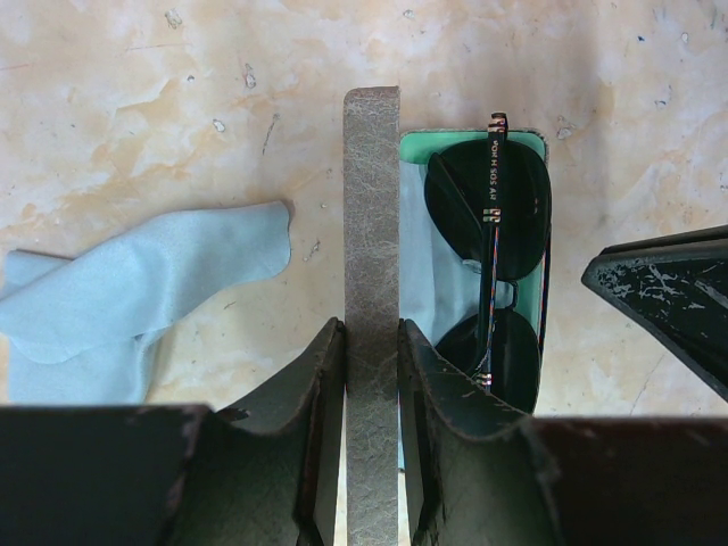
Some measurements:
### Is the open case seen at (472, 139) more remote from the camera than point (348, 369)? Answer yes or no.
yes

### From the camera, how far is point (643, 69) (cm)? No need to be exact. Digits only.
23

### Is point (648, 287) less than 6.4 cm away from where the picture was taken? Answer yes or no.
no

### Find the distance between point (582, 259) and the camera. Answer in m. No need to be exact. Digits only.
0.23

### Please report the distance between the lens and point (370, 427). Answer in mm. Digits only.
137

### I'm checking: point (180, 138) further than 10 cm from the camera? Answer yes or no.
yes

